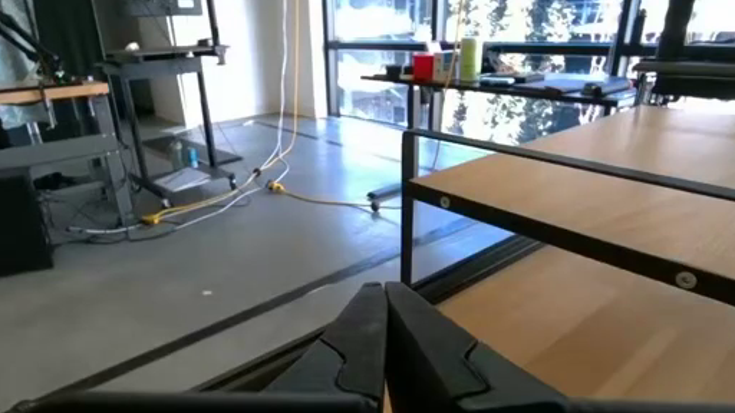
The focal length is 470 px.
The distance from the camera to the spot at pixel (178,111) is 3.7 m.
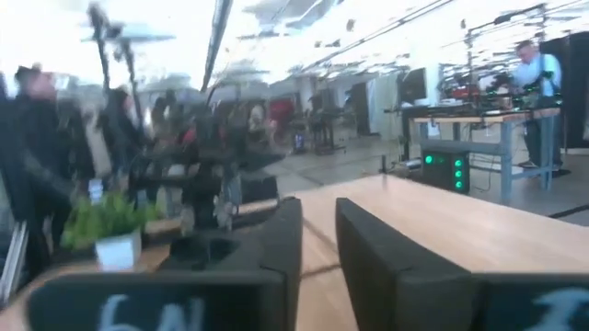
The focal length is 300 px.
The distance from the camera to the spot at pixel (485,41) is 3.4 m.
